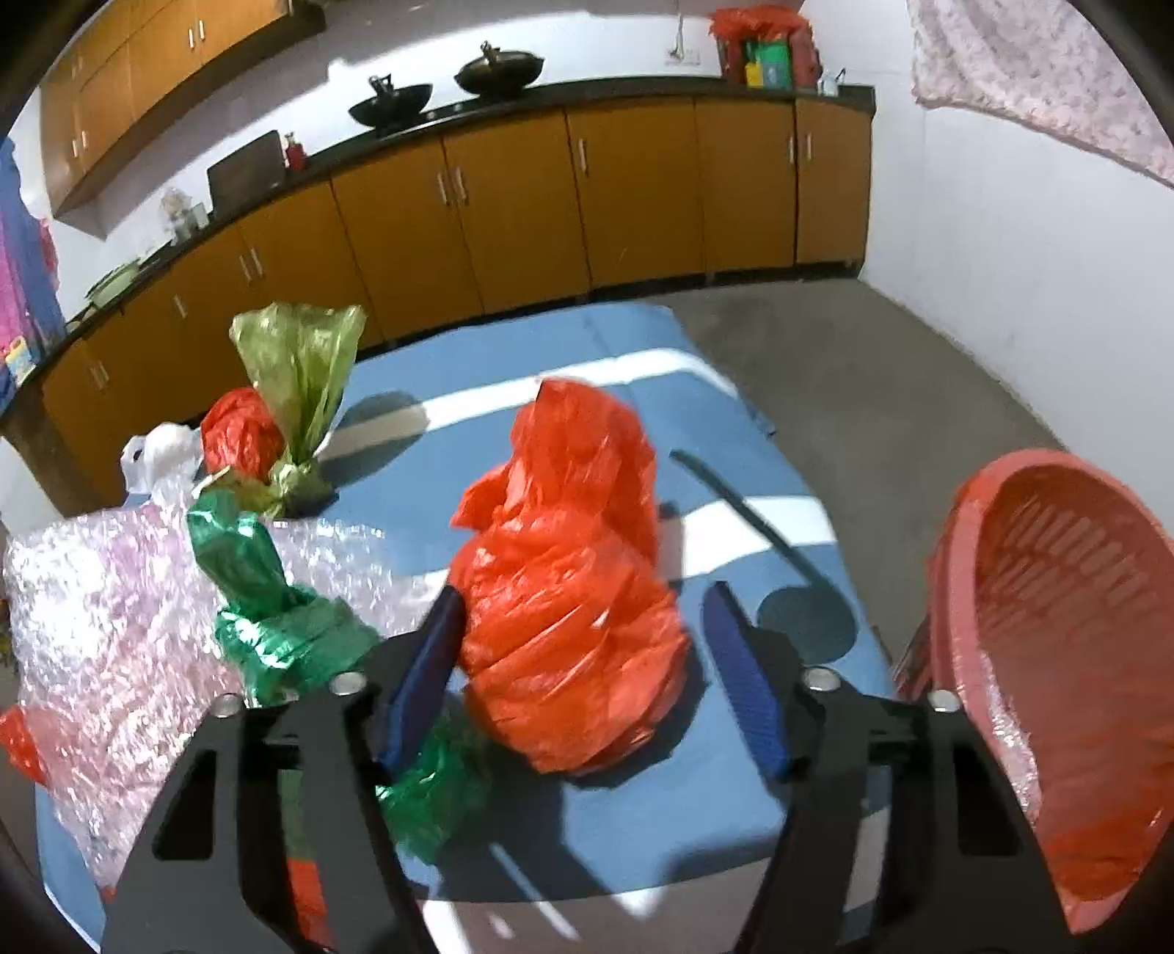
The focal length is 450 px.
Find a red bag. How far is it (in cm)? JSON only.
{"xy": [572, 650], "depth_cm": 9.9}
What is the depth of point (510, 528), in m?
0.11
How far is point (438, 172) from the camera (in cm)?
110.5
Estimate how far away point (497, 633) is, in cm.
9.9
